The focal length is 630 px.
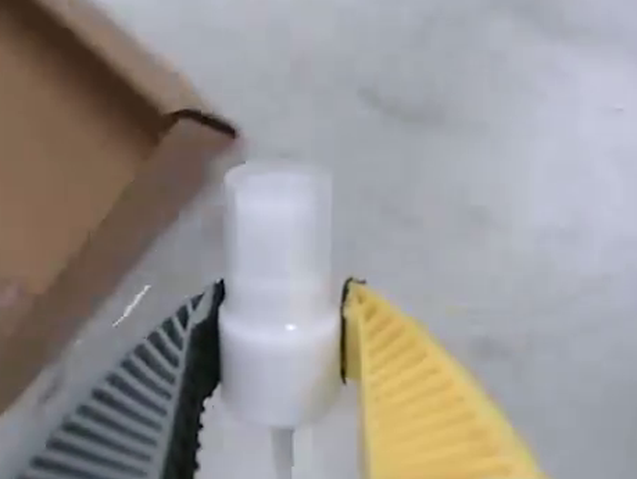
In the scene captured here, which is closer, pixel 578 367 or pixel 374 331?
pixel 374 331

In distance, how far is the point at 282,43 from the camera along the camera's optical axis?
223 mm

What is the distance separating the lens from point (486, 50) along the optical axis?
208 millimetres

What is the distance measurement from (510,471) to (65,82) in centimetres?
23.7

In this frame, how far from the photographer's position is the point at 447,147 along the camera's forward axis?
21.3 centimetres

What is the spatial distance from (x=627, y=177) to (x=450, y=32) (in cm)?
7.3

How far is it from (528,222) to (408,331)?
0.350 ft

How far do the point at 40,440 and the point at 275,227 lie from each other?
0.05m

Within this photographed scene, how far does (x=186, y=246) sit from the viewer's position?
24.3 centimetres

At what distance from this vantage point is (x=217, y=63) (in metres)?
0.23

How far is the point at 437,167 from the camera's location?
21.4 centimetres

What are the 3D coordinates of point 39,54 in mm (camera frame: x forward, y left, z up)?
(260, 119, 79)

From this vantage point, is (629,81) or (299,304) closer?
(299,304)

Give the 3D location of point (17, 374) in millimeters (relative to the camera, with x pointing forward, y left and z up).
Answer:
(241, 116, -52)

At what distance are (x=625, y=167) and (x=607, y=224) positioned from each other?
19mm

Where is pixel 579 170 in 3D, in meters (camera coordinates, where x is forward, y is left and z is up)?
(0.205, -0.084, 0.022)

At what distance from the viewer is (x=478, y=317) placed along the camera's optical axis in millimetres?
215

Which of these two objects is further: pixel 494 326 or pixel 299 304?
pixel 494 326

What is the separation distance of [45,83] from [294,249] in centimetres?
19.4

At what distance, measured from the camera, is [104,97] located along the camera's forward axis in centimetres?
25.4

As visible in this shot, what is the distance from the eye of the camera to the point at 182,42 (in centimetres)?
22.9
